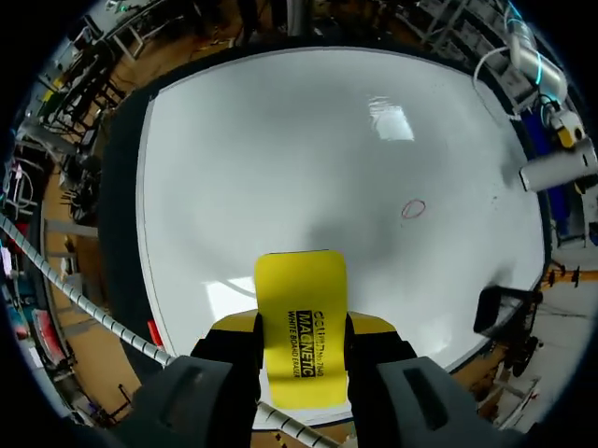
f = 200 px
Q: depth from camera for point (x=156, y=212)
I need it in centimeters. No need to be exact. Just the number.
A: 20
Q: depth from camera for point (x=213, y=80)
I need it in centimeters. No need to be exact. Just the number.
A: 23
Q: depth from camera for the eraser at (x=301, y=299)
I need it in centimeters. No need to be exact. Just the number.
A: 9
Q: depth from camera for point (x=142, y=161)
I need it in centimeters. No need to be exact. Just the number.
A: 21
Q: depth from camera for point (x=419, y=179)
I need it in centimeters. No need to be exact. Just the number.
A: 22
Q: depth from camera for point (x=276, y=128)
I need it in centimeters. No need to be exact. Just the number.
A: 22
